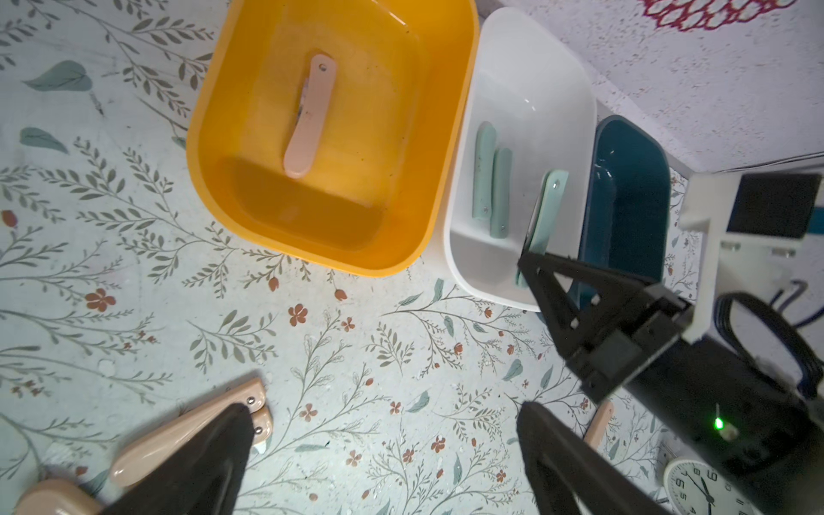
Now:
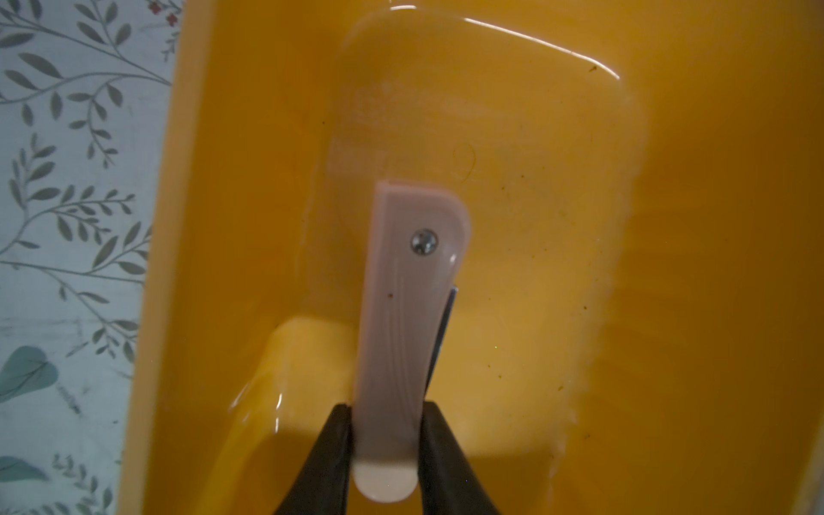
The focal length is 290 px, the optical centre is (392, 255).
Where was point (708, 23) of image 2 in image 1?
[440, 22]
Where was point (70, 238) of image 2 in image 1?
[120, 8]
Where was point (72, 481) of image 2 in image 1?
[86, 158]
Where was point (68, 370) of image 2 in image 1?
[100, 85]
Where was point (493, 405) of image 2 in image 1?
[358, 173]
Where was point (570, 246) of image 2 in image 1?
[396, 105]
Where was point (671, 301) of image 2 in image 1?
[429, 124]
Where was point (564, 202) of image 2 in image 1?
[394, 83]
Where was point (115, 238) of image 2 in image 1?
[151, 19]
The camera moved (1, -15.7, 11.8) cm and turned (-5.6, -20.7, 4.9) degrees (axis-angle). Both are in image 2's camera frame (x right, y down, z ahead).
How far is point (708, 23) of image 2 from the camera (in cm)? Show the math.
Match in image 1: (440, 22)
Lens distortion: small, but non-square pixels can throw off triangulation
Depth by eye ≈ 9.3 cm
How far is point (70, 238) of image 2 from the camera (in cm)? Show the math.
Match in image 1: (120, 8)
Lens distortion: small, but non-square pixels can throw off triangulation
Depth by eye ≈ 11.4 cm
